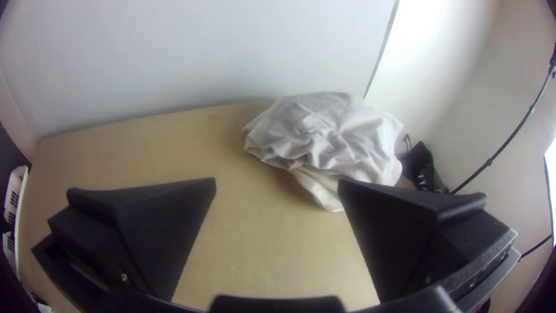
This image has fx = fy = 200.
Depth to the point at (413, 25), please. A rough figure will do.
=> 564 mm
Depth to the white cloth seen at (325, 136), please. A rough figure will do.
=> 350 mm
Depth to the point at (339, 110), please. A rough figure will do.
=> 368 mm
Depth to the point at (365, 87), please. A rough figure will do.
=> 777 mm
Depth to the point at (303, 244), please. A rough figure will do.
=> 321 mm
Depth to the point at (148, 77), please. A rough figure will do.
=> 520 mm
What is the direct line distance between the white cloth seen at (325, 136) and the point at (339, 110)? A rough figure will do.
=> 62 mm
How far from the camera would you say the point at (330, 204) is? A rough figure will do.
=> 336 mm
